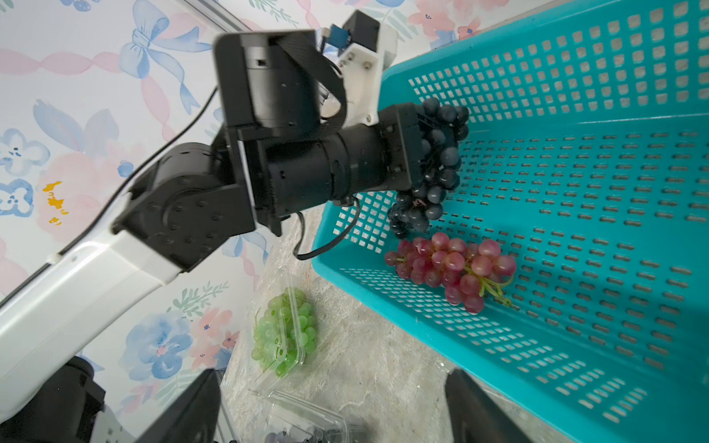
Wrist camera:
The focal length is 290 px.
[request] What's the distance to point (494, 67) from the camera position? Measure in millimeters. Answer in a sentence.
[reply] Looking through the camera, point (494, 67) is about 286mm away.
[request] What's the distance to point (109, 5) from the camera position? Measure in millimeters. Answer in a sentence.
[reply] Looking through the camera, point (109, 5) is about 556mm away.
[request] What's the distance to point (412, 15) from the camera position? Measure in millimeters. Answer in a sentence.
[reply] Looking through the camera, point (412, 15) is about 445mm away.
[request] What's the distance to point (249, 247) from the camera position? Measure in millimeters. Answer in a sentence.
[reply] Looking through the camera, point (249, 247) is about 774mm away.
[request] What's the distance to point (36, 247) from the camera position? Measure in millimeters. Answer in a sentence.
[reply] Looking through the camera, point (36, 247) is about 529mm away.
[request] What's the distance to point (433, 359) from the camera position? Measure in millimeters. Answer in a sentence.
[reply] Looking through the camera, point (433, 359) is about 331mm away.
